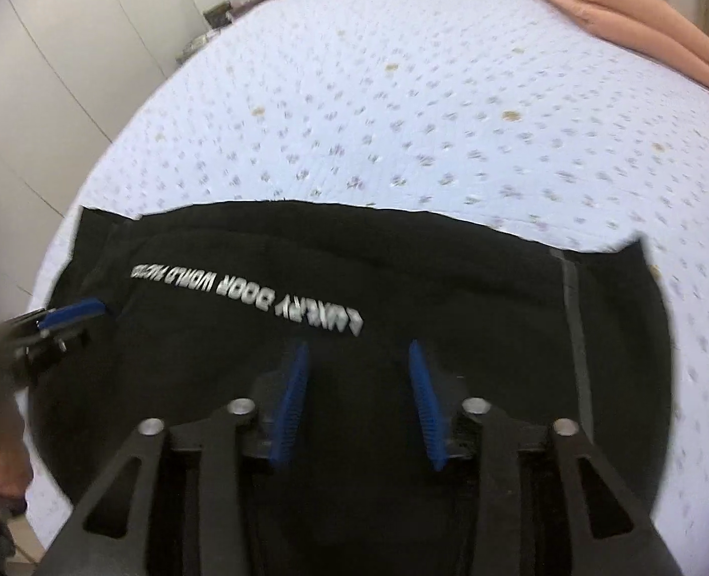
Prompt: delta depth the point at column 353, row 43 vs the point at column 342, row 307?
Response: Around 0.260 metres deeper.

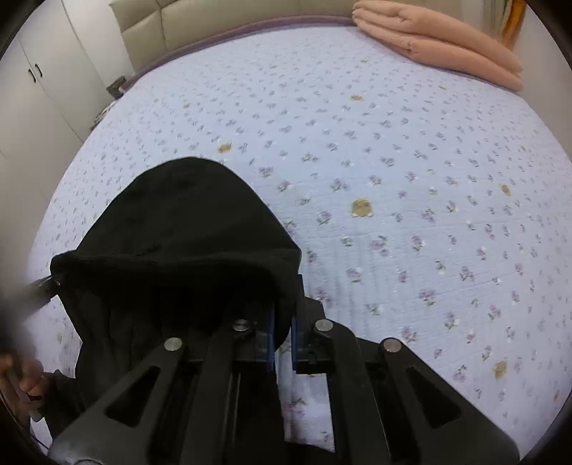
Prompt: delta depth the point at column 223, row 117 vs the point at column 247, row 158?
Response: Around 0.071 metres deeper.

